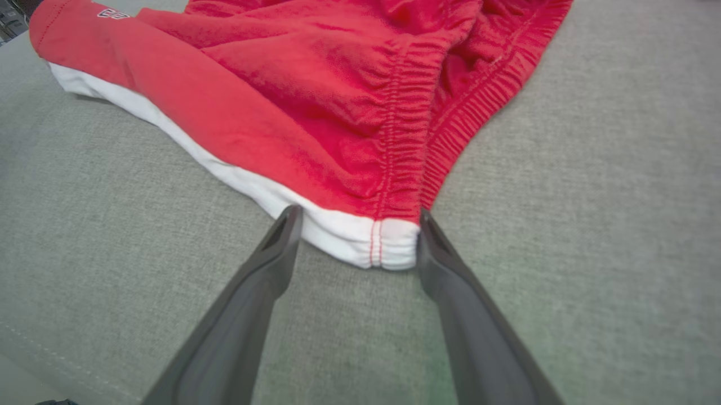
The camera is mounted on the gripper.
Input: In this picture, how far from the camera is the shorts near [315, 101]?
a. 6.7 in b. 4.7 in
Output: b
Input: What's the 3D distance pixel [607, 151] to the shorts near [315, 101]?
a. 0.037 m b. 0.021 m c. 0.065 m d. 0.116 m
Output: d
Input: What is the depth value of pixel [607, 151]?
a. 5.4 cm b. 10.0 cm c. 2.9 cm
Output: b
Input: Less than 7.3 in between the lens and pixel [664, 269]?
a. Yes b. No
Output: a
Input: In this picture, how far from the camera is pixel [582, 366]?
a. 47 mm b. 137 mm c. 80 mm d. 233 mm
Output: c
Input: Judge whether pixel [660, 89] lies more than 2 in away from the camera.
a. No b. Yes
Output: b
